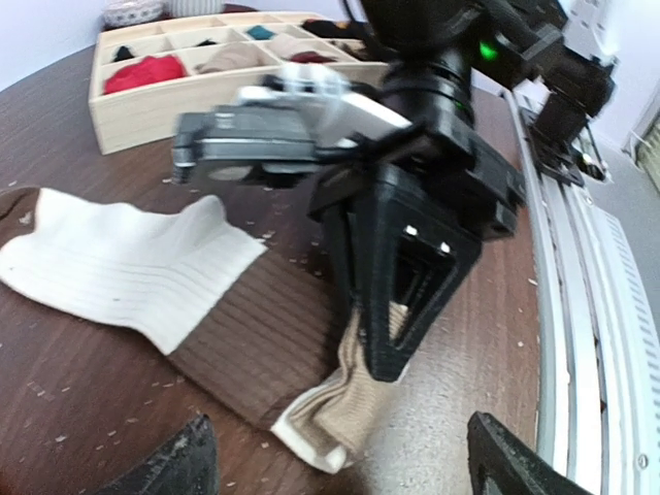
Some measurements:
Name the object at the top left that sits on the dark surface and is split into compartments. A light wooden divided box
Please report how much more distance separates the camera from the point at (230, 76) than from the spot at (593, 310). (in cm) Approximately 3.9 centimetres
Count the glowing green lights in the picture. There is one glowing green light.
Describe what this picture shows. A black robotic gripper is handling a beige, white and brown piece of fabric on a dark wood-grain surface, with a divided wooden box of folded cloth items behind it.
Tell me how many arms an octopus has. An octopus has eight arms.
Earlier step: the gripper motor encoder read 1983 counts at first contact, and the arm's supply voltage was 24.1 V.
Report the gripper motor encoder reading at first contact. The gripper motor encoder read 1983 counts at first contact.
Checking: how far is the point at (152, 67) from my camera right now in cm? Approximately 24.6 centimetres
